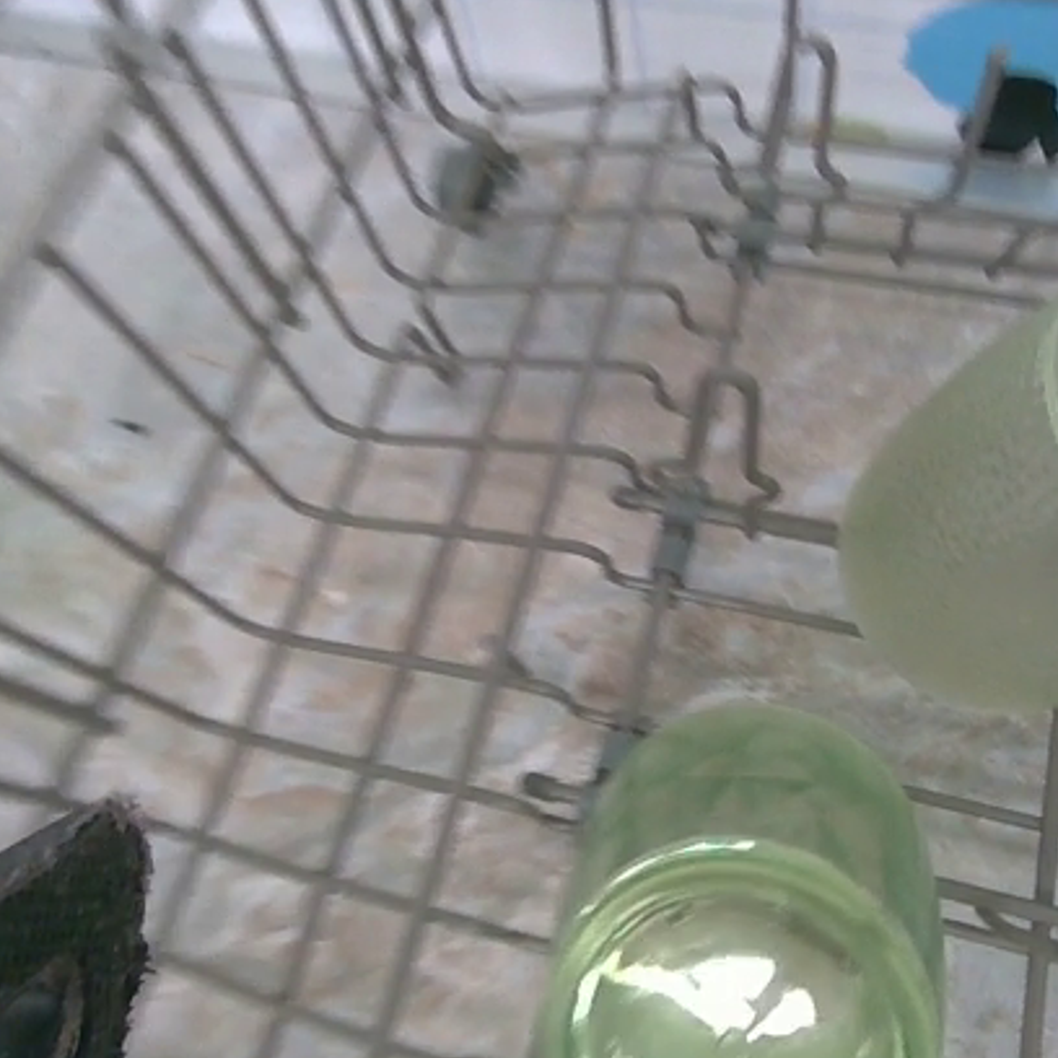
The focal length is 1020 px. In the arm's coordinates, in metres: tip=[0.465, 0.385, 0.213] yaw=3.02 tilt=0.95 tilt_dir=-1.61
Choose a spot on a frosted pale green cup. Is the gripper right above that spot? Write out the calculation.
Frosted pale green cup: at (748, 952)
Going straight down, the gripper lands at: (688, 926)
Gap right in the image ≈ 0.009 m
Gap up in the image ≈ -0.003 m
Image right, in the arm's axes = (cos(yaw), sin(yaw)) = (cos(3.02), sin(3.02)) = (-0.993, 0.121)
Image up, in the arm's axes = (-sin(yaw), cos(yaw)) = (-0.121, -0.993)
Move = gap right × image right + gap up × image up = 0.009 × (-0.993, 0.121) + (-0.003) × (-0.121, -0.993) = (-0.009, 0.004) m
Target = tip + move = (0.465, 0.385) + (-0.009, 0.004) = (0.456, 0.389) m
Length of the move = √((-0.009)² + 0.004²) = 0.010 m
Lined up (within 0.02 m)? 0.010 < 0.02, so yes
